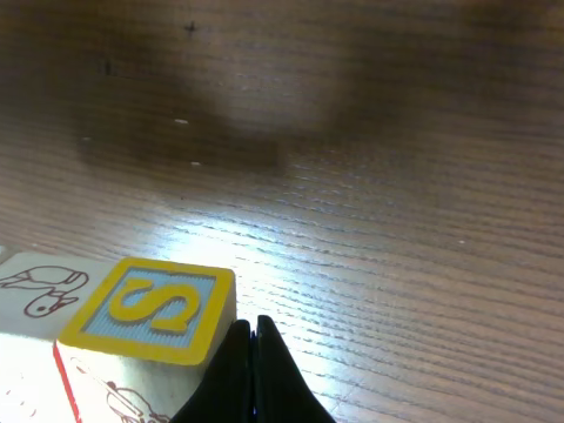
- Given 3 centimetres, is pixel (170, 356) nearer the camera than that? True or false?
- false
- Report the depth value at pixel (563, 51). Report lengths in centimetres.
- ~13.2 centimetres
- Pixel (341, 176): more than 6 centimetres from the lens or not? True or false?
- true
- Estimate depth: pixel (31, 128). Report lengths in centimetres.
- ~15.5 centimetres
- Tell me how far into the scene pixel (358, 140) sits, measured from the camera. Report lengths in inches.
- ~5.6 inches
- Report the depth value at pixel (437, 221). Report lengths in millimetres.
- ~147 millimetres
